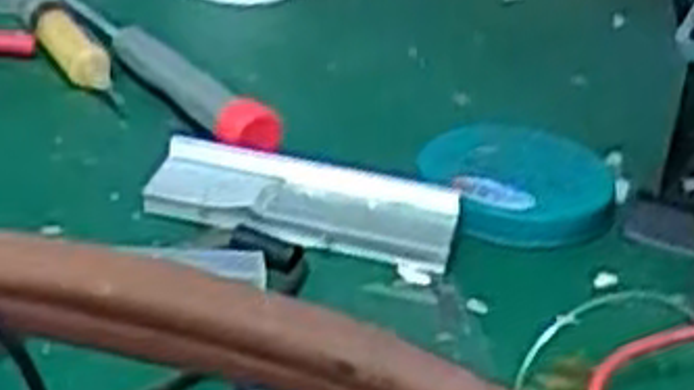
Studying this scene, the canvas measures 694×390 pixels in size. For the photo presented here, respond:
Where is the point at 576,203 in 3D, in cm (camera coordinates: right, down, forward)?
(7.4, 0.2, 49.9)

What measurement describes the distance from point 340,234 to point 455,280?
38 millimetres

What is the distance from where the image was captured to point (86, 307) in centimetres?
26.7

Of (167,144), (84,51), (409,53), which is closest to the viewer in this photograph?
(167,144)

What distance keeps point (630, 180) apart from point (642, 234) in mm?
25

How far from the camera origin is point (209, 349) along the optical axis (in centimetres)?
27.8

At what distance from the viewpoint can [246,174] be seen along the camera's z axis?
48.0 centimetres

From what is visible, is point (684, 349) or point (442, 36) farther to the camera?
point (442, 36)

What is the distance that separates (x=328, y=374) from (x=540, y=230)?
0.722 feet

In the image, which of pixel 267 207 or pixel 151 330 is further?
pixel 267 207

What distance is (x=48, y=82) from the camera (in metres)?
0.554

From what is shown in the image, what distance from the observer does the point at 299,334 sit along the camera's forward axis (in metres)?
0.272

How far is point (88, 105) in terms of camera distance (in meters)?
0.536

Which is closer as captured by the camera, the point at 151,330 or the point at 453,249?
the point at 151,330

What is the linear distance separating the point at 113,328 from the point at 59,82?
0.293 meters

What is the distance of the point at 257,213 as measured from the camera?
1.532 feet

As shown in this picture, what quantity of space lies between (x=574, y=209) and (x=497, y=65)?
155 millimetres

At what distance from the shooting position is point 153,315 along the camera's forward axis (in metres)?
0.268

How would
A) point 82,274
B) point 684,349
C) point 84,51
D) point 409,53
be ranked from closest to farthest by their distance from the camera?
point 82,274
point 684,349
point 84,51
point 409,53

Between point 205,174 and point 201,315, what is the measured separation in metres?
0.212

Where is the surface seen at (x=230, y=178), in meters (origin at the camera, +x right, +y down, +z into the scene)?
(-0.037, -0.005, 0.476)

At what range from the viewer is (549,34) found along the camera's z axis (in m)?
0.663

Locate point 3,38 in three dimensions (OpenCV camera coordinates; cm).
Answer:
(-13.5, -6.1, 57.9)
